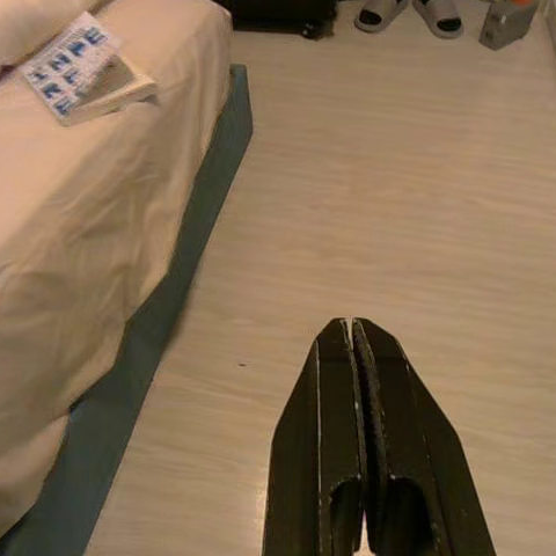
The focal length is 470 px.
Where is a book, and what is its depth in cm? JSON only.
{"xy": [81, 78], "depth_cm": 68.3}
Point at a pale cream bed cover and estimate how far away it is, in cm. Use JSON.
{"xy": [60, 217], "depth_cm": 55.0}
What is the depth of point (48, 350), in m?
0.528
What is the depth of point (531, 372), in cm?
87.8
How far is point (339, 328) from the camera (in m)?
0.100
